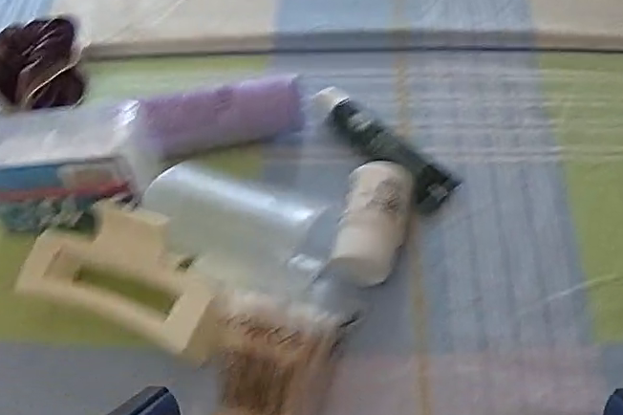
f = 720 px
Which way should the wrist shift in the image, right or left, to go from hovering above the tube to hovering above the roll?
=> left
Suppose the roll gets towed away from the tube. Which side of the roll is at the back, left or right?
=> right
